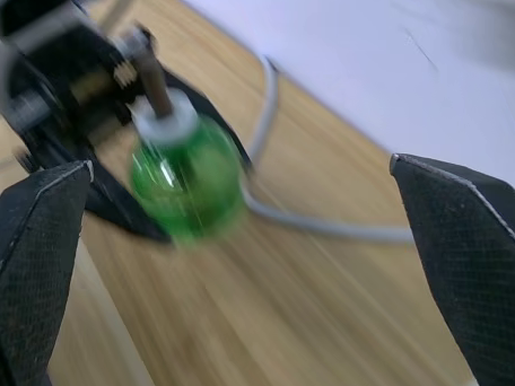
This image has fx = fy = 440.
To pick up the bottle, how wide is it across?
5.7 centimetres
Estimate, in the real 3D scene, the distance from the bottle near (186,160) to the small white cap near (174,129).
1.3 centimetres
